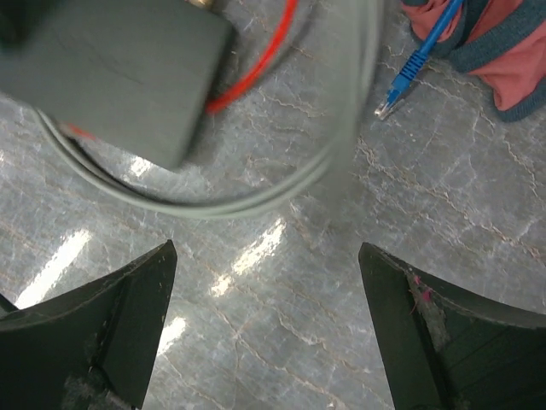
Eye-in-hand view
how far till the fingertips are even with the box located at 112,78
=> The box located at 112,78: 12.7 cm.
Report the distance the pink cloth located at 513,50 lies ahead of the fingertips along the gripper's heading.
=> Around 10.5 cm forward.
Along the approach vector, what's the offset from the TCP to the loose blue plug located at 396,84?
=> 11.9 cm forward.
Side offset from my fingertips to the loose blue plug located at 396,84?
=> Roughly 8.4 cm to the right.
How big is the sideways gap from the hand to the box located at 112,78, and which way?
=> Maybe 10.3 cm to the left.
